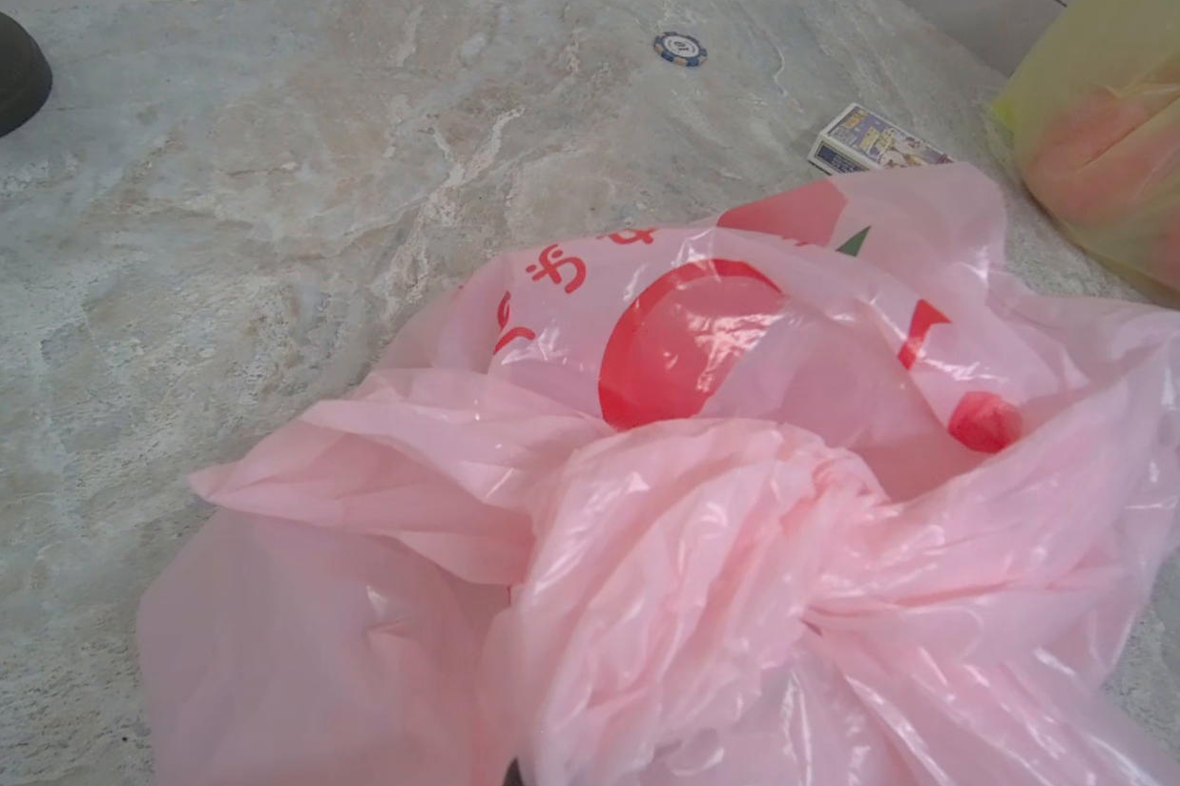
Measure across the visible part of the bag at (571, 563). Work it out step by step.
Physical size ≈ 26.1 cm
Opposite edges: (172, 563), (1159, 563)
Size in pixels = 1159 - 172 = 987 px
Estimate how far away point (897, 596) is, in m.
0.12
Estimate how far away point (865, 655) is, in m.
0.12
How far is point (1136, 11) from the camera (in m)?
0.38
